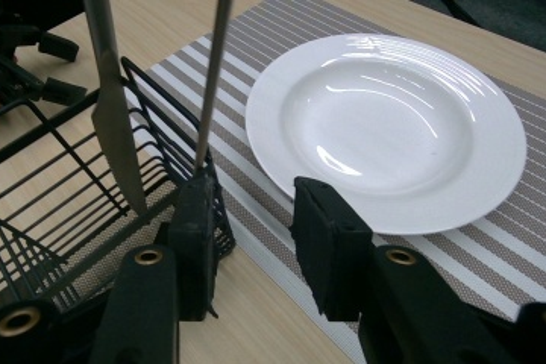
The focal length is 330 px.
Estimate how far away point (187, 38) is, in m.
0.402
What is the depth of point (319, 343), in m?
0.216
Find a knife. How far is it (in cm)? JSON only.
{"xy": [111, 117], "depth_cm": 17.9}
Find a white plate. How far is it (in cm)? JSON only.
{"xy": [378, 117], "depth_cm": 29.9}
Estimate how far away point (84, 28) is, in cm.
43.7
